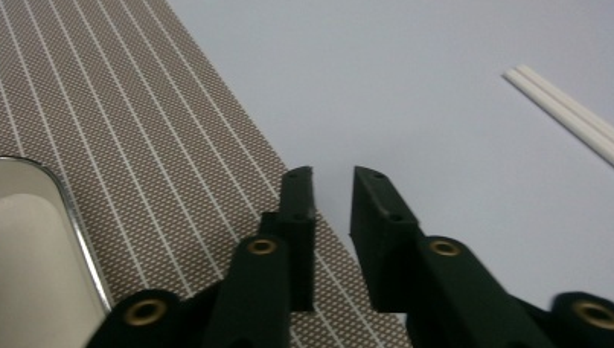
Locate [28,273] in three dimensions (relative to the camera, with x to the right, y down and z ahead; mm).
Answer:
(-106, 38, 124)

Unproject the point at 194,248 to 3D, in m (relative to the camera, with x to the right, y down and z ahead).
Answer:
(-0.047, 0.031, 0.136)

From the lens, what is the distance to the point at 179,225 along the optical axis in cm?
14.0

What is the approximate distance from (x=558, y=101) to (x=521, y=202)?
0.082 meters

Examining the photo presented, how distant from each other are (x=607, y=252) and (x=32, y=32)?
326mm

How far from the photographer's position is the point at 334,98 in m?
0.188

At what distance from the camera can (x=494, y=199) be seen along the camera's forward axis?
165 millimetres

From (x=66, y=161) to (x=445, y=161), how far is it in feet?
0.609

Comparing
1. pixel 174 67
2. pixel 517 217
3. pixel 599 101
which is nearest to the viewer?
pixel 517 217

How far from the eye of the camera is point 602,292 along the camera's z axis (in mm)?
147

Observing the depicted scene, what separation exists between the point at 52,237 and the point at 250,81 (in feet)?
0.391

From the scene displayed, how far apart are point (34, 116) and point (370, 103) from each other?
17.4 centimetres

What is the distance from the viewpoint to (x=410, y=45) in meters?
0.218

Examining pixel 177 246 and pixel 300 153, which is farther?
pixel 300 153

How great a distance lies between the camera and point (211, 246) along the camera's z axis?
137 mm

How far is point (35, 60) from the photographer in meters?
0.179

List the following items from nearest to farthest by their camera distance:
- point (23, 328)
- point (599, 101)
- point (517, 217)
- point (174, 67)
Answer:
point (23, 328) < point (517, 217) < point (174, 67) < point (599, 101)

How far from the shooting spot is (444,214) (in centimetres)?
15.8

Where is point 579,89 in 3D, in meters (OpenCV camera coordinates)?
(0.175, -0.054, 0.212)

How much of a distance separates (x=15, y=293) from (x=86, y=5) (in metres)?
0.177

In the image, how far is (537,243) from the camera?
156mm

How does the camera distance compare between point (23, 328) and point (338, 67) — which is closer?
point (23, 328)

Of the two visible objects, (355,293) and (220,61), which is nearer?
(355,293)
